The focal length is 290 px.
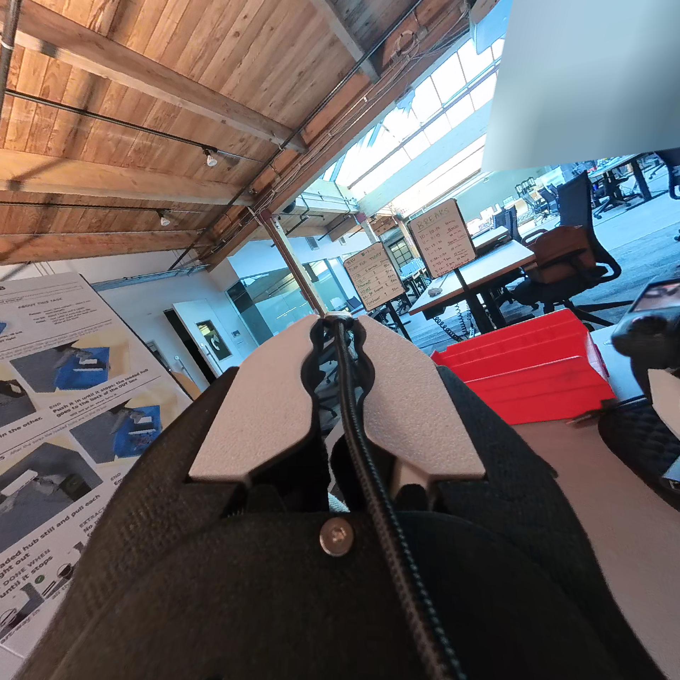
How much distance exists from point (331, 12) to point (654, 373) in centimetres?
348.7

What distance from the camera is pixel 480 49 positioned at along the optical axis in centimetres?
298.6

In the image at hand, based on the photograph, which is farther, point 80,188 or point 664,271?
point 80,188

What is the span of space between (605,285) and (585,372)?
9.865 ft

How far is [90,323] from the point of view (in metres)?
0.441

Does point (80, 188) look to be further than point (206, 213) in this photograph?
No

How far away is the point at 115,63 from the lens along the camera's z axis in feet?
6.522

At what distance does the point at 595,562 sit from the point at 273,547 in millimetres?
56

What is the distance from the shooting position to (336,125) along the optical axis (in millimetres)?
3890

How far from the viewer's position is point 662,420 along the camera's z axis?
0.304 metres

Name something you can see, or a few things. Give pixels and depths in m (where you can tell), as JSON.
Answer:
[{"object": "red bin", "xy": [515, 371], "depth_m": 0.426}, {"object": "thin black braided cable", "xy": [371, 497]}]

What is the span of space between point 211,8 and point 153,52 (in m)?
0.558

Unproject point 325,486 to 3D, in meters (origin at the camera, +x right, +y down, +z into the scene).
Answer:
(-0.025, 0.250, 0.487)

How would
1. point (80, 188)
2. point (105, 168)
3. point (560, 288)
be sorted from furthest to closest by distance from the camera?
1. point (105, 168)
2. point (80, 188)
3. point (560, 288)

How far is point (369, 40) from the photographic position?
3.253 m

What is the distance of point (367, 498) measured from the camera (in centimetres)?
5.5

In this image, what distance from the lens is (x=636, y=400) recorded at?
0.383m

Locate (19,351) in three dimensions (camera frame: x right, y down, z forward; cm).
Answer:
(-41.6, 1.5, 37.1)
